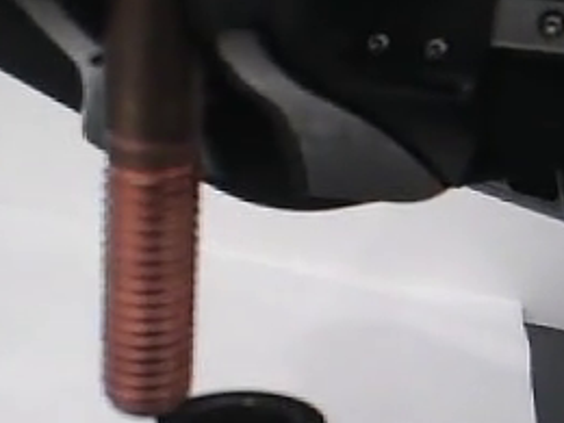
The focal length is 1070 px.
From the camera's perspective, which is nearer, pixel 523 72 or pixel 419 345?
pixel 523 72

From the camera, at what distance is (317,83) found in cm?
11.6

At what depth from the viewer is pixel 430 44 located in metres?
0.145

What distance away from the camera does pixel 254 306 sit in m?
0.707

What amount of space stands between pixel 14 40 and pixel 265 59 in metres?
0.084

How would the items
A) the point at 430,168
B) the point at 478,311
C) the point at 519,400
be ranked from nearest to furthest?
the point at 430,168 → the point at 519,400 → the point at 478,311

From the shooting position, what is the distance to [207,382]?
575 millimetres

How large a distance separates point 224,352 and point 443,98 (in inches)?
19.28

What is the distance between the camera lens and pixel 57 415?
513 millimetres

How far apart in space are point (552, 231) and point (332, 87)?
68.5cm

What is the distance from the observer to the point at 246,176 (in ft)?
0.553

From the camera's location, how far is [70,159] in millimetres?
842

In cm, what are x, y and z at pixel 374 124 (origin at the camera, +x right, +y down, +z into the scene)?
(1.1, -1.0, 13.1)

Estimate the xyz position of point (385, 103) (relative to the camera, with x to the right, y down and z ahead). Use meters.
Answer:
(0.013, -0.013, 0.134)

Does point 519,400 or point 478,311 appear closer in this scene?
point 519,400

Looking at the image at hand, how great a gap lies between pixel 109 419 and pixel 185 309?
419 millimetres

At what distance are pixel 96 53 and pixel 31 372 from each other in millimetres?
475

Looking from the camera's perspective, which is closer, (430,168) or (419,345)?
(430,168)

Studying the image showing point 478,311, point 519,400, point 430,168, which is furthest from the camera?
point 478,311

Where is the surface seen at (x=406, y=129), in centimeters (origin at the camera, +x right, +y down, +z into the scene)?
(1.6, -1.0, 13.9)

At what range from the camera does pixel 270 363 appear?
0.615 m

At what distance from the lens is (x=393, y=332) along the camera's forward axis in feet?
2.286
